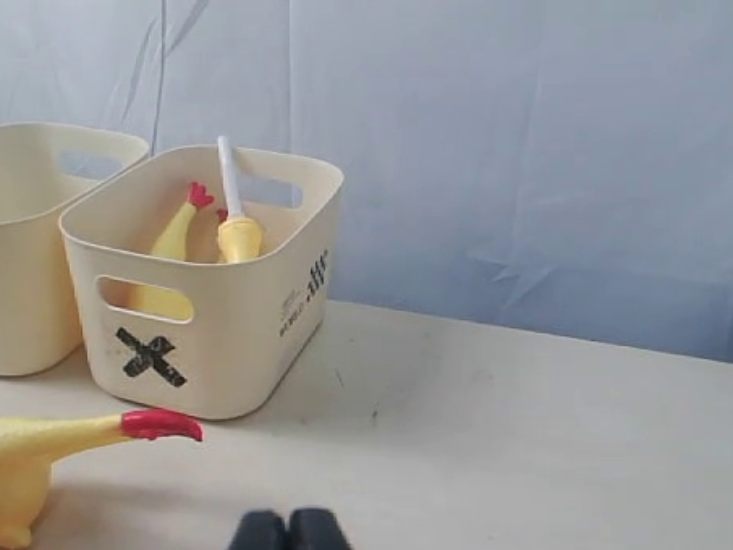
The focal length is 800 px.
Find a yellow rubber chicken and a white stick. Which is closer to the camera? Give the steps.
Yellow rubber chicken: pixel (0, 460), depth ≈ 48.0 cm
White stick: pixel (227, 160), depth ≈ 74.5 cm
Comparison: 48.0 < 74.5
Closer to the camera: yellow rubber chicken
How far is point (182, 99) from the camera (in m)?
0.897
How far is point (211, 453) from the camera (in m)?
0.601
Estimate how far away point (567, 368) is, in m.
0.715
